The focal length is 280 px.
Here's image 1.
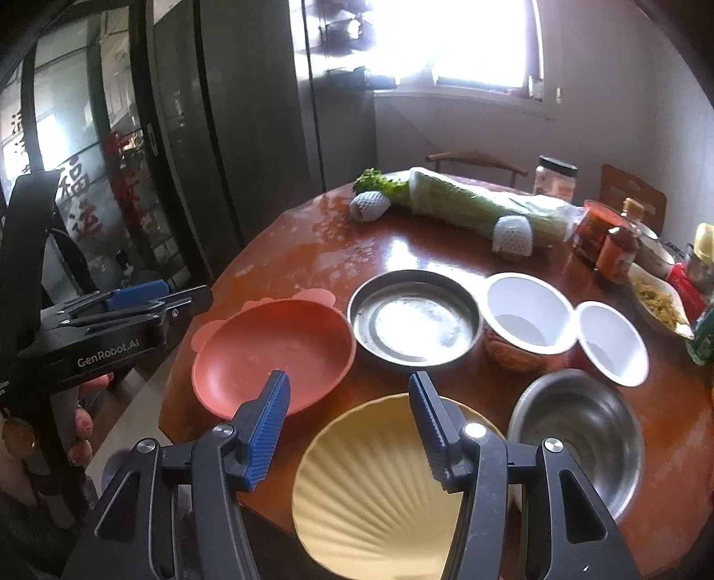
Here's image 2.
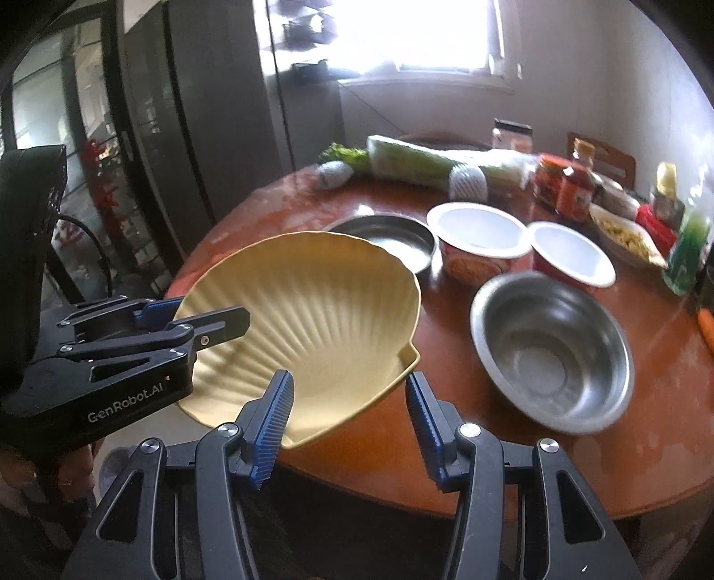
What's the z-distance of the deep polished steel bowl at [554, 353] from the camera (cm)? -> 19.0cm
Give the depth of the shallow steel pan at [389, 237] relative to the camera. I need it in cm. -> 33.5cm
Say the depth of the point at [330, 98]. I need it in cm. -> 106.6cm
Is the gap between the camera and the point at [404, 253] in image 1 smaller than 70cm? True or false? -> true
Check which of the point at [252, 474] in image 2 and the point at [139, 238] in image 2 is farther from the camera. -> the point at [139, 238] in image 2
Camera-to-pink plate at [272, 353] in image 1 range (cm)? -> 26.8cm
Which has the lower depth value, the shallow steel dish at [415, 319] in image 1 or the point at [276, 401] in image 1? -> the point at [276, 401] in image 1
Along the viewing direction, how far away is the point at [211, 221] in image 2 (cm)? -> 121.3cm
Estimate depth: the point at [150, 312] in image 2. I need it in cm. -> 13.7cm
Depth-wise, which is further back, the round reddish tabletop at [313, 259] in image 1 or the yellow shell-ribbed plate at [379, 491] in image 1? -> the round reddish tabletop
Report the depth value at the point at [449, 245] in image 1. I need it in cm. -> 40.3cm
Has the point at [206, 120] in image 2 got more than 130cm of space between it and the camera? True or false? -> false
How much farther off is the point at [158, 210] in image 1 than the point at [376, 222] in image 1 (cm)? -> 80.7cm
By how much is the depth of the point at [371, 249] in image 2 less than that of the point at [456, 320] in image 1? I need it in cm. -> 10.8cm
